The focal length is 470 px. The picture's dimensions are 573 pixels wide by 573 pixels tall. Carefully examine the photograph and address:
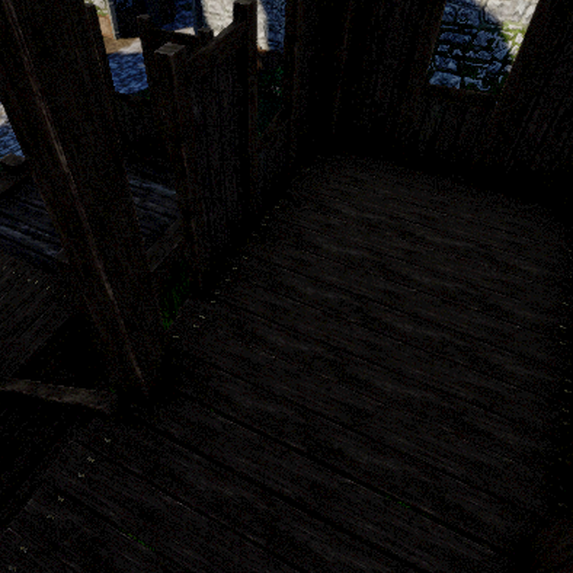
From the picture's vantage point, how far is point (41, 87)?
162 cm

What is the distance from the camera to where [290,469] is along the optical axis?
3329 millimetres

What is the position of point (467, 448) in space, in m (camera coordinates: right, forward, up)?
(1.30, 3.50, -1.17)

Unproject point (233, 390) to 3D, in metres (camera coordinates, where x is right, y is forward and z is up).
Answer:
(-0.43, 3.69, -0.82)

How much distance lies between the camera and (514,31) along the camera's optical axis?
634 inches

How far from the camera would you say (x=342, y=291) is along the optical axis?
441 centimetres

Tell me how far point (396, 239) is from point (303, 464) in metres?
2.55

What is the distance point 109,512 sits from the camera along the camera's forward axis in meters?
3.07

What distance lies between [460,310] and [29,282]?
16.5ft

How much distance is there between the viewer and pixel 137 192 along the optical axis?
712cm

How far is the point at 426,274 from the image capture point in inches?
181

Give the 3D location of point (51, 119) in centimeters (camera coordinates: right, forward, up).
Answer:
(-91, 172, 64)

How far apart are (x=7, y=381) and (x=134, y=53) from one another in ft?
71.3

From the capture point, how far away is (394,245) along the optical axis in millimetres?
4851

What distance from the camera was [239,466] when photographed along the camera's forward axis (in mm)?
3317
